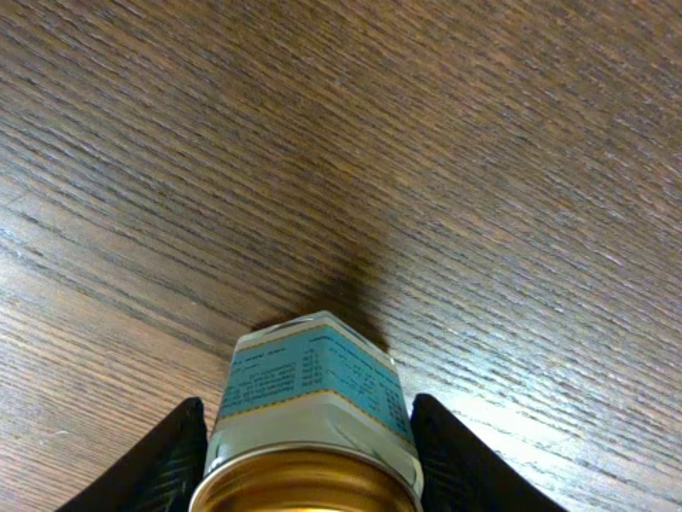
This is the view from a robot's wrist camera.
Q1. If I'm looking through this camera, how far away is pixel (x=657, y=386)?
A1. About 12.3 cm.

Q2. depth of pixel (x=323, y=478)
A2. About 7.2 cm.

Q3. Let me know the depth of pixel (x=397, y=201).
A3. About 10.2 cm.

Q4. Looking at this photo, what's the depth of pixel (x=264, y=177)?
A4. About 9.9 cm.

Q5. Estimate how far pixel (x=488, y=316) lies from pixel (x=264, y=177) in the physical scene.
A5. About 6.2 cm.

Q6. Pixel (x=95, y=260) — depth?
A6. About 10.5 cm.

